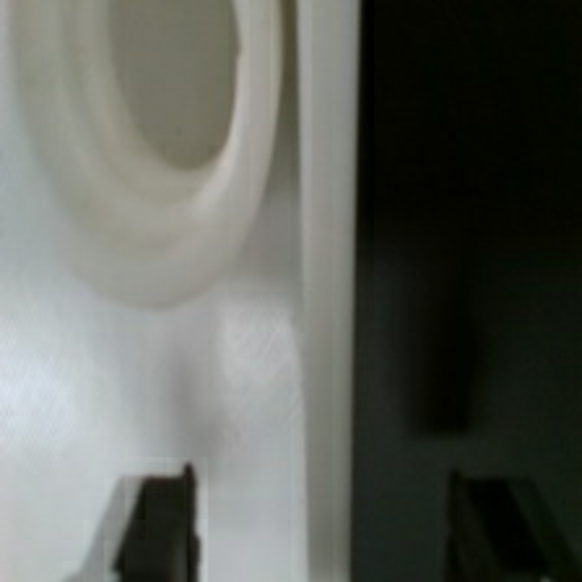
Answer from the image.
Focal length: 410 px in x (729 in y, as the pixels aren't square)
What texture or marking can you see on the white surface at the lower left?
It has a shiny sheen with faint, fine scratch-like lines.
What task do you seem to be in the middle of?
I seem to be moving my open gripper close to a white surface with a round fitting, though the exact task isn't clear.
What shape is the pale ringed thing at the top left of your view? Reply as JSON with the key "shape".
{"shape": "oval ring"}
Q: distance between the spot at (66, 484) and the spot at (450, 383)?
0.089 m
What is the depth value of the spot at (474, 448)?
0.095 m
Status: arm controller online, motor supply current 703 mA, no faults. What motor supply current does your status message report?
703 mA
